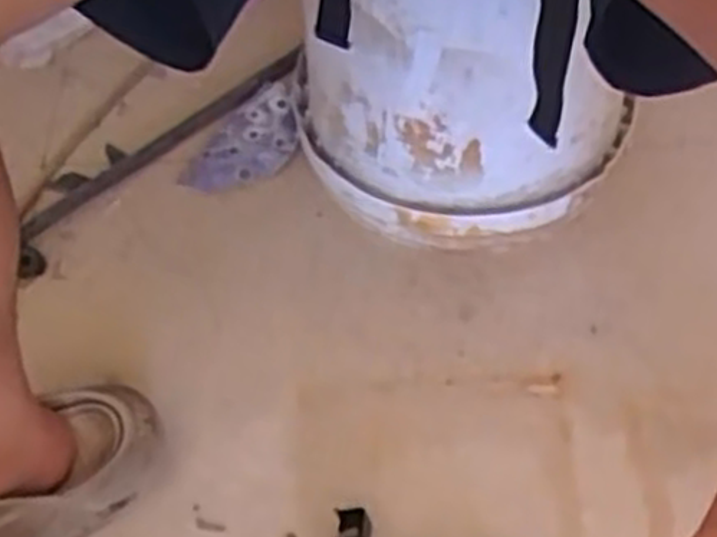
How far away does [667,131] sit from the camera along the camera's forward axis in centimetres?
97.3

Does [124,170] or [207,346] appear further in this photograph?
[124,170]

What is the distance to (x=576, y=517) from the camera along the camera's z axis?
75.1 cm

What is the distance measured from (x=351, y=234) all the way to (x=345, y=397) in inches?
6.47

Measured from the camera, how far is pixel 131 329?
86.9cm

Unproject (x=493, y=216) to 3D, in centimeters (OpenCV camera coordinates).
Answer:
(11.2, -4.3, 86.4)

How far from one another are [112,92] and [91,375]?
0.320m

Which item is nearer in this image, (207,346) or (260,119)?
(207,346)

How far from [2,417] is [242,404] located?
0.669ft

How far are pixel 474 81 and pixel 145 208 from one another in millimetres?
338

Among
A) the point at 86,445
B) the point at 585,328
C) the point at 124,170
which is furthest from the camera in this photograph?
the point at 124,170

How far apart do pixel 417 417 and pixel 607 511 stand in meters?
0.161

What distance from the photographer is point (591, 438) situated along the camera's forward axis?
0.787 m

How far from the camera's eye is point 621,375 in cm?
81.7

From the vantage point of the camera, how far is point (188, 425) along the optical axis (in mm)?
805

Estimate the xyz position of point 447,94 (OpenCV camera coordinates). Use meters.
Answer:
(0.067, -0.129, 0.782)

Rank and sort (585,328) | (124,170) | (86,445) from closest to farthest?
(86,445)
(585,328)
(124,170)

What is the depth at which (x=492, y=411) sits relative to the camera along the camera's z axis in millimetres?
812

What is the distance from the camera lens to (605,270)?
2.919 feet

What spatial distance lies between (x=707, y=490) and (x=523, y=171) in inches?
11.16

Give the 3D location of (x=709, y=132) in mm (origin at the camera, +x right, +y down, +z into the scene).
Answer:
(330, -128, 971)

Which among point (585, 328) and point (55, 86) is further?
point (55, 86)

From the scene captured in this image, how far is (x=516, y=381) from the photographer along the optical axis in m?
0.824
